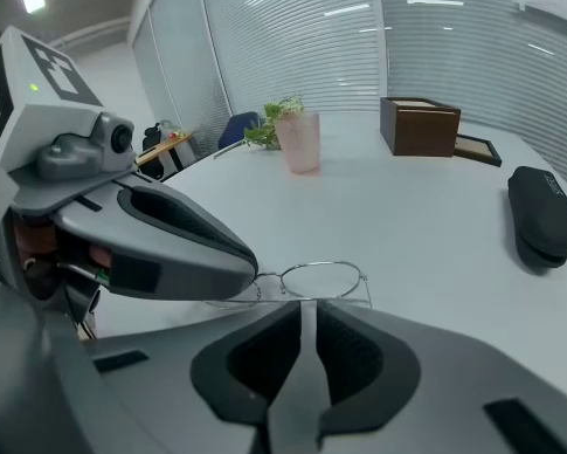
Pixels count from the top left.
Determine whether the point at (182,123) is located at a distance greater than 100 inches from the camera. no
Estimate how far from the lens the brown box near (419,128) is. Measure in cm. 23.3 centimetres
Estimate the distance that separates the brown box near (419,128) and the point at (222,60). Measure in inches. 53.7 inches
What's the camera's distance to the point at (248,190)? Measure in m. 0.313 metres
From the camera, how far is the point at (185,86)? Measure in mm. 1349 millimetres
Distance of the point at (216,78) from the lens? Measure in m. 1.061 metres
